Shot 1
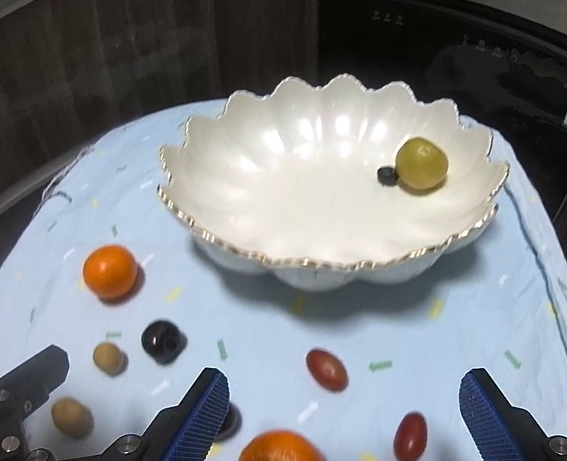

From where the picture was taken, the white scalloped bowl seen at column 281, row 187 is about 33.6 centimetres away.
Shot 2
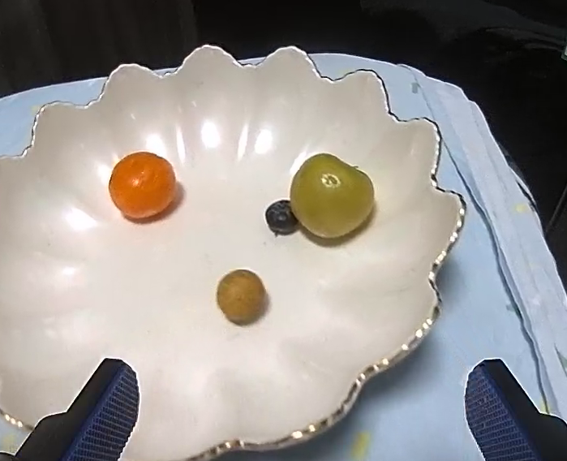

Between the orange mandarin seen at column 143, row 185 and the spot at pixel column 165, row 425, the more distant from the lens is the orange mandarin seen at column 143, row 185.
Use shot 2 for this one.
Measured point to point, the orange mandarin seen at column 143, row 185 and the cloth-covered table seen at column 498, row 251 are 22.2 centimetres apart.
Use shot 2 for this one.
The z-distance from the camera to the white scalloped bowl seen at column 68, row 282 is 29.2 centimetres.
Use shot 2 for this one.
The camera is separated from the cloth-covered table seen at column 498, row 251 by 28.2 centimetres.
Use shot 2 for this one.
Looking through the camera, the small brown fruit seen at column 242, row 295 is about 25.4 centimetres away.
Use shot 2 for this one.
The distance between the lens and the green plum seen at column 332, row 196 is 27.2 centimetres.
